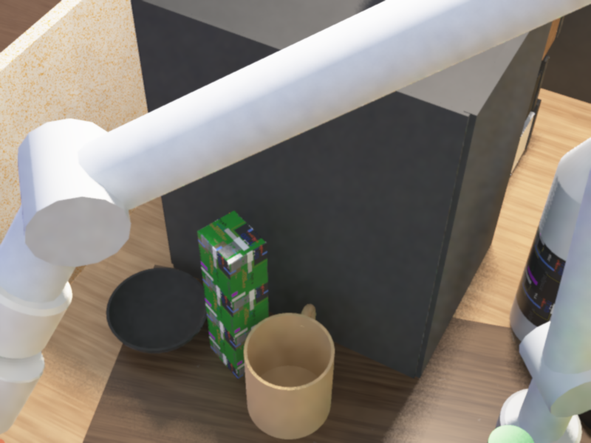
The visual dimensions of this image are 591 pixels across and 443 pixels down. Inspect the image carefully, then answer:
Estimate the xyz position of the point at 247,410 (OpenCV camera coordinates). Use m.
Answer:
(-0.049, 0.195, 0.920)

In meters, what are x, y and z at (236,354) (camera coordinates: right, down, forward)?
(-0.060, 0.136, 0.907)

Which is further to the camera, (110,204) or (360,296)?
(360,296)

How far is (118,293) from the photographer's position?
0.984 m

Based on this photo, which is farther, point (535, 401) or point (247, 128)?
point (535, 401)

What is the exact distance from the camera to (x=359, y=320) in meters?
0.923

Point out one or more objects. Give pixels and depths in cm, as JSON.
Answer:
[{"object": "mug", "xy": [289, 364], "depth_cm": 94.9}]

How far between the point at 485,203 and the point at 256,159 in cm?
23.8

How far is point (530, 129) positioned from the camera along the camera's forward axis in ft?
3.722

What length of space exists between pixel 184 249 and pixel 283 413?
239 millimetres

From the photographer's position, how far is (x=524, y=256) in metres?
1.059

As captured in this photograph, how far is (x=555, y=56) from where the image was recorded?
1.213 meters

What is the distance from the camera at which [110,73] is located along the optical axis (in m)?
1.175

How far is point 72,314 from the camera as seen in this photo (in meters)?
0.998

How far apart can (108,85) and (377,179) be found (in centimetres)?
54.5

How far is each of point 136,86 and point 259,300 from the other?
1.636 feet

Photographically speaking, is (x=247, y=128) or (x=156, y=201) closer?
(x=247, y=128)

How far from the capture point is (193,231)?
96.6cm
